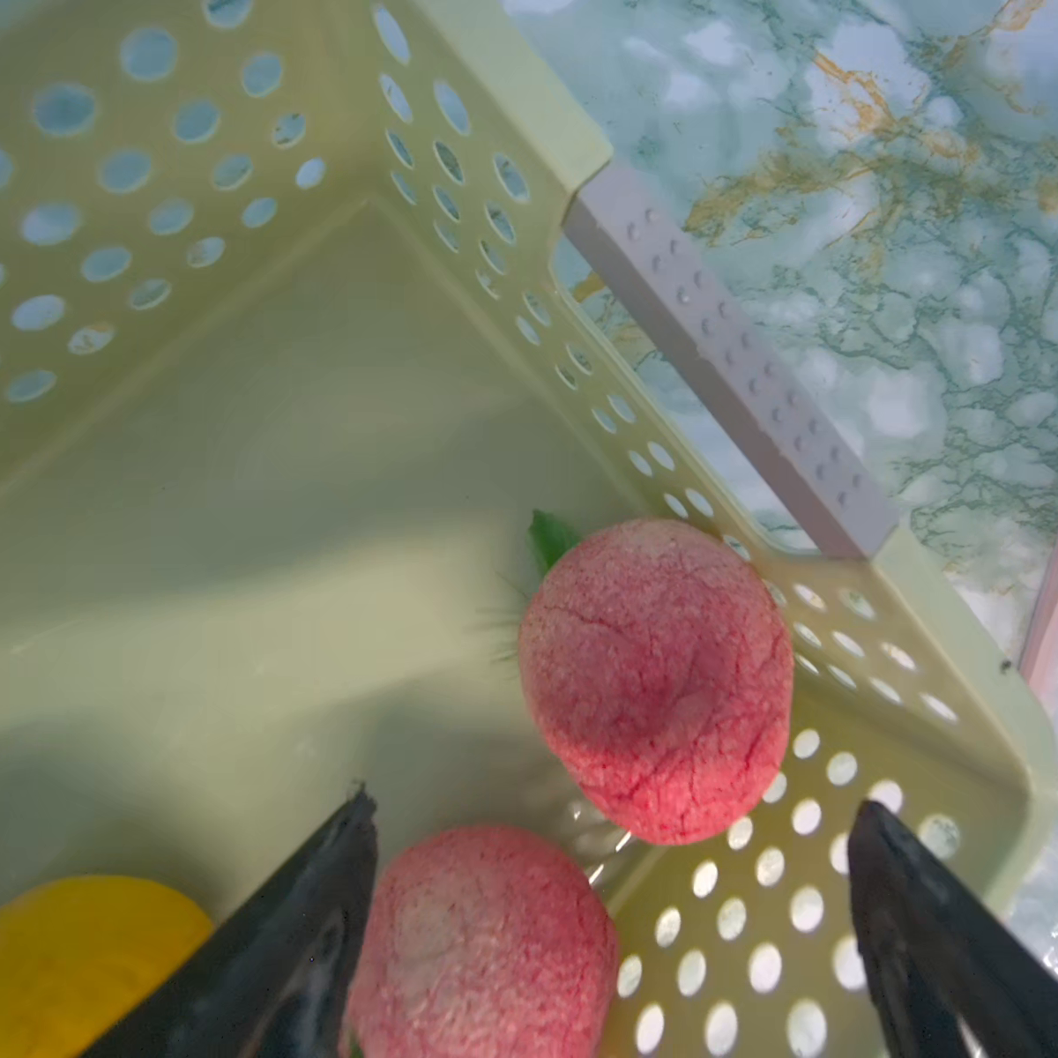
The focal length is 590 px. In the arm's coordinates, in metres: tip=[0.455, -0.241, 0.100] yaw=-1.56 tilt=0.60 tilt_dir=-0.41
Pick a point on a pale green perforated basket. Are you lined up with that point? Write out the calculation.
Pale green perforated basket: at (171, 376)
Going straight down, the gripper lands at: (558, 760)
Gap right in the picture ≈ -0.093 m
Gap up in the picture ≈ 0.084 m
Picture right, in the arm's axes = (cos(yaw), sin(yaw)) = (cos(-1.56), sin(-1.56)) = (0.011, -1.000)
Picture up, in the arm's axes = (-sin(yaw), cos(yaw)) = (1.000, 0.011)
Move = gap right × picture right + gap up × picture up = -0.093 × (0.011, -1.000) + 0.084 × (1.000, 0.011) = (0.083, 0.094) m
New position = tip + move = (0.455, -0.241) + (0.083, 0.094) = (0.538, -0.147) m
Length of the move = √(0.083² + 0.094²) = 0.125 m
Lined up (within 0.02 m)? 0.125 ≥ 0.02, so no
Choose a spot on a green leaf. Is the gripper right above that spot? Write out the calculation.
Green leaf: at (541, 534)
Going straight down, the gripper lands at: (558, 760)
Gap right in the picture ≈ 0.004 m
Gap up in the picture ≈ 0.046 m
Picture right, in the arm's axes = (cos(yaw), sin(yaw)) = (cos(-1.56), sin(-1.56)) = (0.011, -1.000)
Picture up, in the arm's axes = (-sin(yaw), cos(yaw)) = (1.000, 0.011)
Move = gap right × picture right + gap up × picture up = 0.004 × (0.011, -1.000) + 0.046 × (1.000, 0.011) = (0.046, -0.003) m
New position = tip + move = (0.455, -0.241) + (0.046, -0.003) = (0.501, -0.244) m
Length of the move = √(0.046² + (-0.003)²) = 0.046 m
Lined up (within 0.02 m)? 0.046 ≥ 0.02, so no
